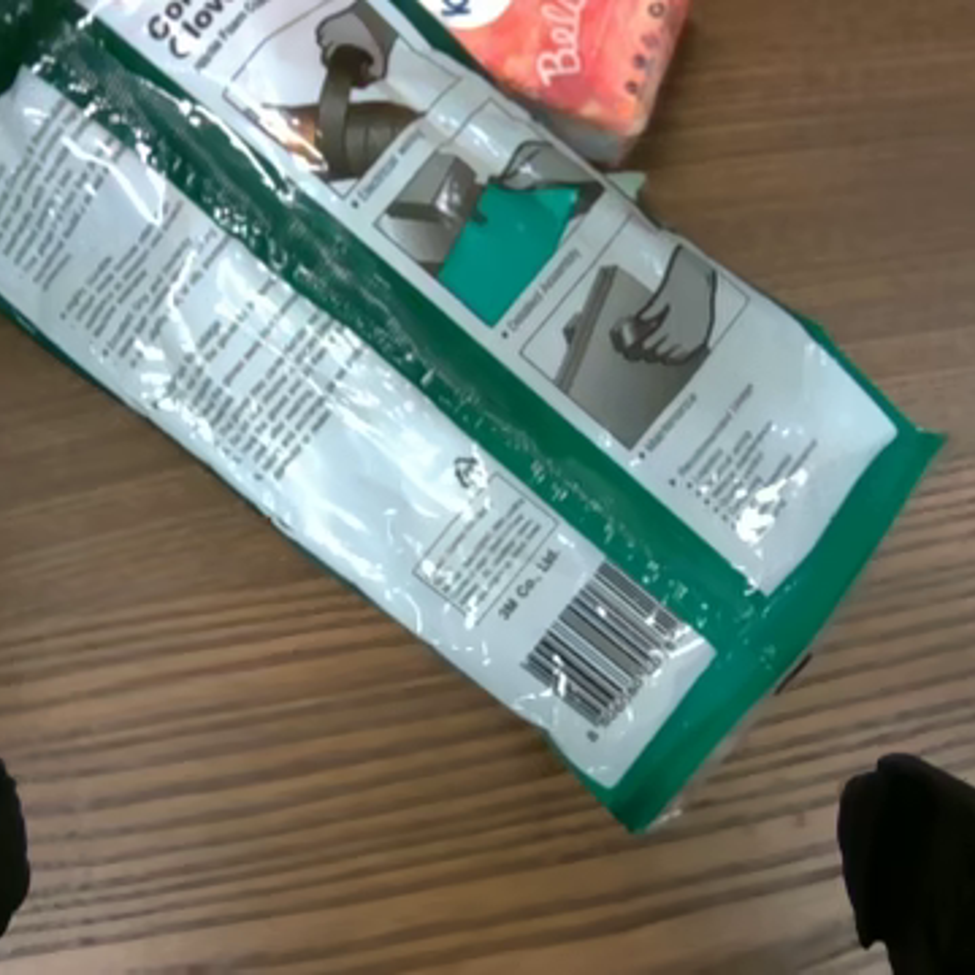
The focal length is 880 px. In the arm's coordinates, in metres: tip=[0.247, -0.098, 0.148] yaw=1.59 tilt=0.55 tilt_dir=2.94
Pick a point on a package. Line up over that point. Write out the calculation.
Package: at (586, 459)
Going straight down, the gripper lands at: (369, 648)
Offset right in the picture ~ 0.052 m
Offset up in the picture ~ 0.052 m
Picture right, in the arm's axes = (cos(yaw), sin(yaw)) = (cos(1.59), sin(1.59)) = (-0.019, 1.000)
Picture up, in the arm's axes = (-sin(yaw), cos(yaw)) = (-1.000, -0.019)
Move = offset right * picture right + offset up * picture up = 0.052 * (-0.019, 1.000) + 0.052 * (-1.000, -0.019) = (-0.053, 0.051) m
New position = tip + move = (0.247, -0.098) + (-0.053, 0.051) = (0.194, -0.047) m
Distance to move = sqrt((-0.053)**2 + 0.051**2) = 0.074 m
Lined up to begin with (within 0.02 m)? 0.074 >= 0.02, so no
